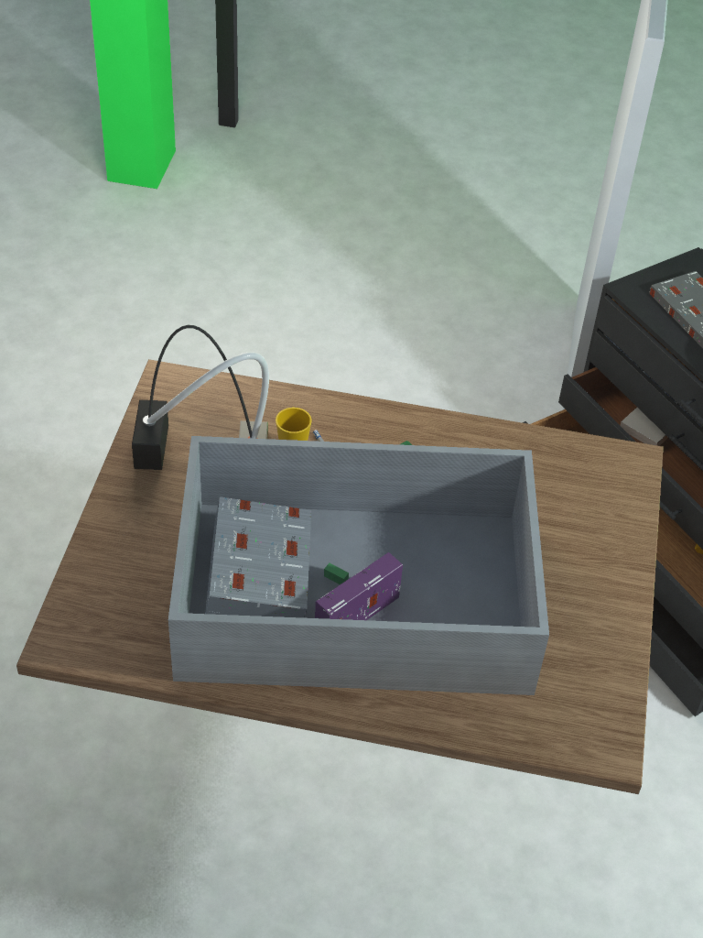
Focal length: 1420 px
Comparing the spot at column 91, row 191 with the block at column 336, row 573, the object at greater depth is the spot at column 91, row 191.
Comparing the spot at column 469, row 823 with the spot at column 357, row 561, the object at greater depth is the spot at column 469, row 823.
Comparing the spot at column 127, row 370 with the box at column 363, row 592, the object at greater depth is the spot at column 127, row 370.
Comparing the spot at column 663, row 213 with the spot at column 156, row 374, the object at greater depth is the spot at column 663, row 213.
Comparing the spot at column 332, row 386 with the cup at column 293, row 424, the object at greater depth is the spot at column 332, row 386.
